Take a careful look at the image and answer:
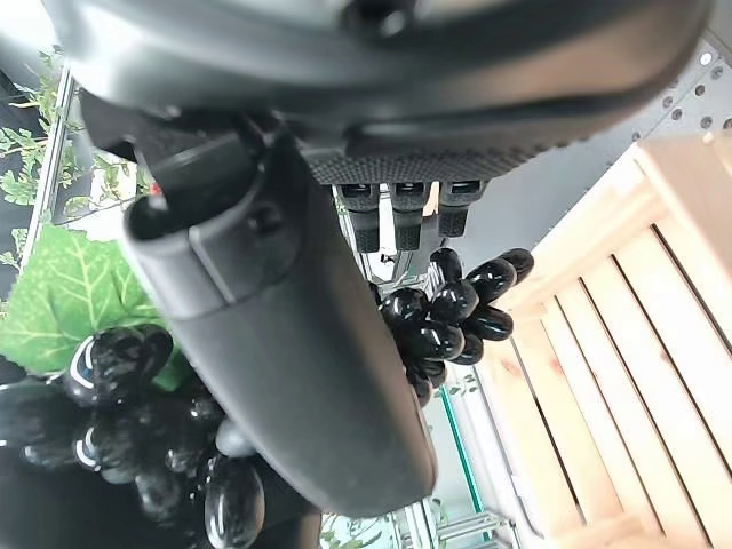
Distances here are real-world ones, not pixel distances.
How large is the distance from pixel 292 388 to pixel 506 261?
0.542 ft

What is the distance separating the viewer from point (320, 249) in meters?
0.068

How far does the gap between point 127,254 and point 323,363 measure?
0.041m

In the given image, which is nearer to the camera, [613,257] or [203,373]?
[203,373]

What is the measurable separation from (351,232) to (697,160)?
0.935ft

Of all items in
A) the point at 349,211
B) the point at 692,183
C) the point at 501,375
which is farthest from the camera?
the point at 501,375

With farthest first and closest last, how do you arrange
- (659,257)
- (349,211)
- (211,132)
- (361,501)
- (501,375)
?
(501,375), (659,257), (349,211), (361,501), (211,132)

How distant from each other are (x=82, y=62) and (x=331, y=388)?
6.8 centimetres

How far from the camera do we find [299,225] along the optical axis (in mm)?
64

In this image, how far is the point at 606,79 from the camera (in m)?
0.050

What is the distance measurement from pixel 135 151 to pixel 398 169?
52mm

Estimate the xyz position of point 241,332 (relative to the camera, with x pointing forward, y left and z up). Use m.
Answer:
(0.065, 0.023, -0.009)

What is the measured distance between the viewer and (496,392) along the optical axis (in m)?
0.579

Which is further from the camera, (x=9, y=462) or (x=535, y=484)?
(x=535, y=484)

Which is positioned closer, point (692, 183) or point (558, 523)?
point (692, 183)

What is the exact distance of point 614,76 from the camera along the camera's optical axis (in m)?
0.050

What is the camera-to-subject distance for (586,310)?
0.508 metres

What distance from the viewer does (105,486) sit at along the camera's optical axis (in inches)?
5.25

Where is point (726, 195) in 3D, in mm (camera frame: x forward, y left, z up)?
(252, -269, 66)

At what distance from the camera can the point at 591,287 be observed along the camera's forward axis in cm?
48.5

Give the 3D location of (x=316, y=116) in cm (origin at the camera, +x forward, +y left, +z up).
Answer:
(5.8, 0.8, 2.8)

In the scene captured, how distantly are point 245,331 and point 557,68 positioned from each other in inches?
2.56

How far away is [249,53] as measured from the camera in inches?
1.76
